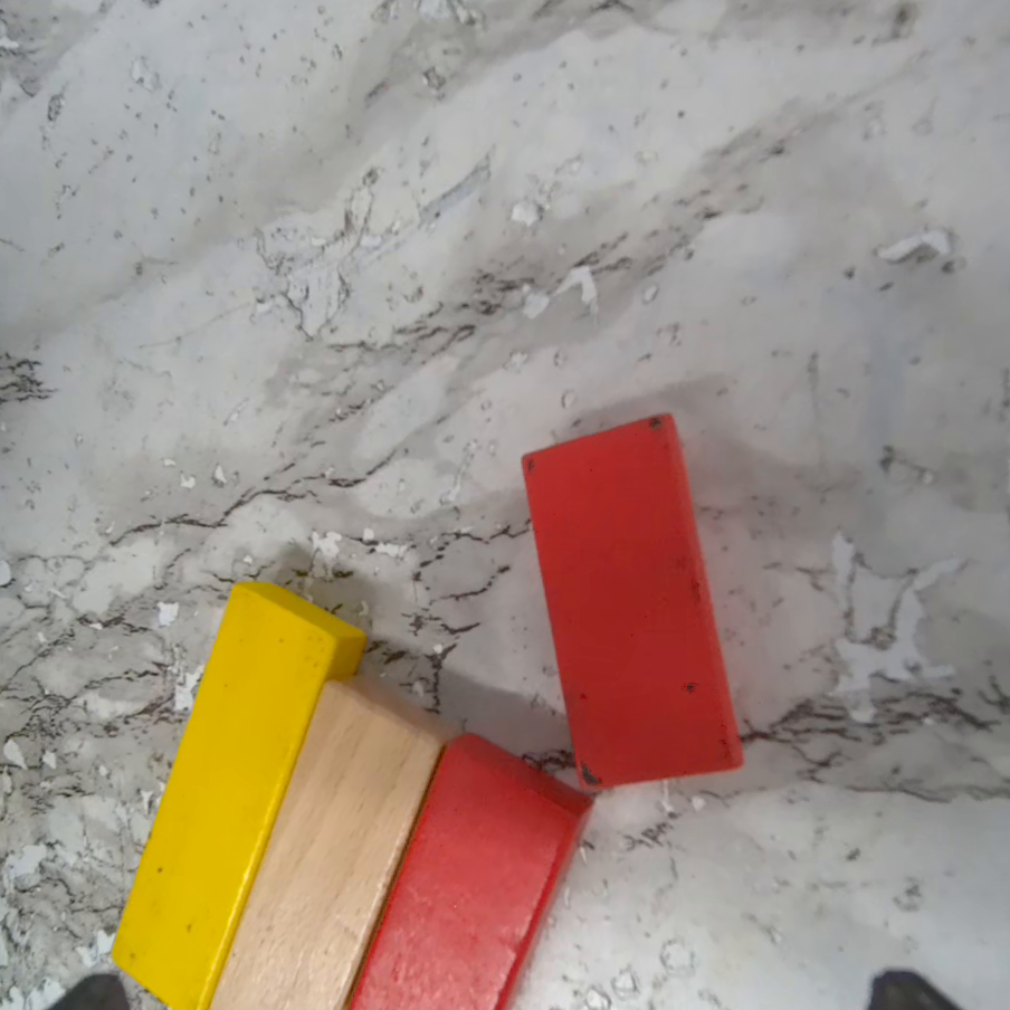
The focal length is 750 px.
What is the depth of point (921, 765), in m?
0.13
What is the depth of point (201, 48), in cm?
19.3
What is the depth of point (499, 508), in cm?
16.3
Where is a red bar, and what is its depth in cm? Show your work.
Pixel: (498, 827)
Edge pixels: (393, 890), (530, 948)
Size in pixels = sqrt((530 - 393)^2 + (948 - 890)^2) = 149 px
Physical size ≈ 3.0 cm
Depth = focal length * physical size / size in pixels = 750 * 3.0 / 149 = 15.1 cm
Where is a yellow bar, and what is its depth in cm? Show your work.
Pixel: (283, 645)
Edge pixels: (141, 983), (306, 601)
Size in pixels = sqrt((306 - 141)^2 + (983 - 601)^2) = 416 px
Physical size ≈ 9.4 cm
Depth = focal length * physical size / size in pixels = 750 * 9.4 / 416 = 16.9 cm
